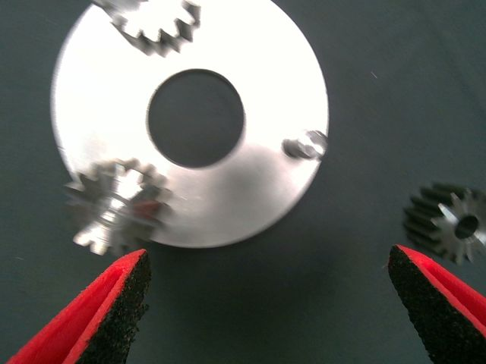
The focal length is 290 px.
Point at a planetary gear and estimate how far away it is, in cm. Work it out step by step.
Pixel: (446, 219)
Edges: (445, 184), (445, 257)
Apparent size = 257 − 184 = 73 px
Actual size ≈ 4.4 cm
Depth = focal length × actual size / apparent size = 290 × 4.4 / 73 = 17.5 cm
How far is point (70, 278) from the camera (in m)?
0.163
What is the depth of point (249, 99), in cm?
15.3
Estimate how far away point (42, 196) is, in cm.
15.2
